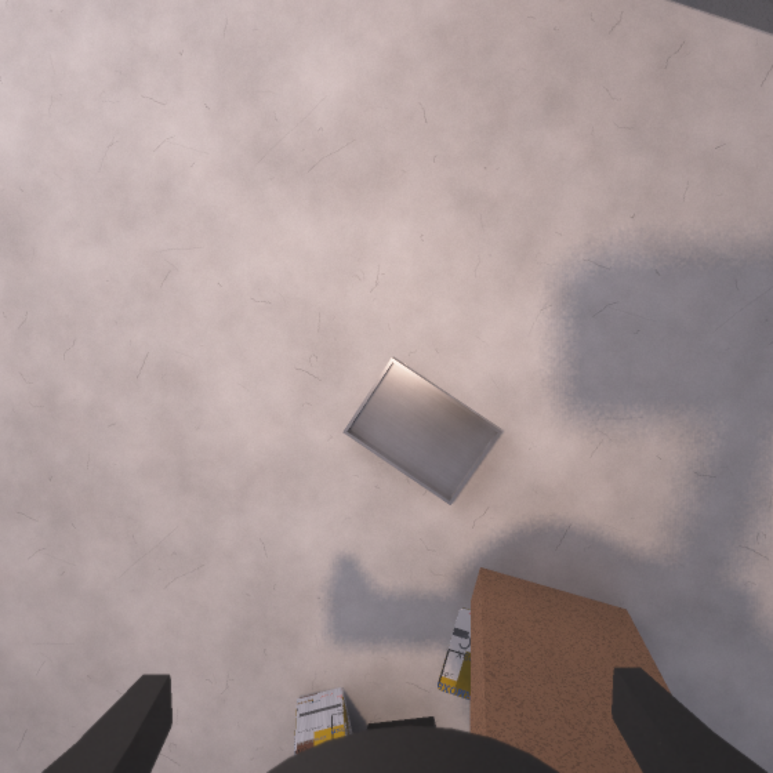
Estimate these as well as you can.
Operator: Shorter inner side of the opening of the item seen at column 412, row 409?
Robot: Approx. 4.8 cm
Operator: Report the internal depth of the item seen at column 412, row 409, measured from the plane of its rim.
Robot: Approx. 0.8 cm
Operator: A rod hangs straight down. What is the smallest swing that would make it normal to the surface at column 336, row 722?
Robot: Approx. 90 degrees
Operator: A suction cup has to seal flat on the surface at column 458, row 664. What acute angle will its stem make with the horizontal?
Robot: Approx. 90 degrees
